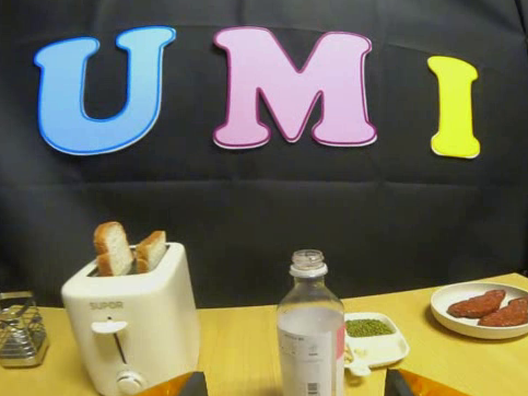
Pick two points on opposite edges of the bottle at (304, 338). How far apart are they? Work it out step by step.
Physical size ~ 5.6 cm
Opposite edges: (279, 338), (344, 338)
Apparent size = 344 - 279 = 65 px
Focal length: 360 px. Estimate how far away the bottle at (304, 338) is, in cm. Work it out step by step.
Depth = focal length * physical size / apparent size = 360 * 5.6 / 65 = 31.0 cm
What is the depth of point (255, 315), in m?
0.584
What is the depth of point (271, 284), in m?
0.736
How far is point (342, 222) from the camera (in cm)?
76.1
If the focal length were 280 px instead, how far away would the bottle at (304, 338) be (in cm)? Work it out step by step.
Depth = focal length * physical size / apparent size = 280 * 5.6 / 65 = 24.1 cm
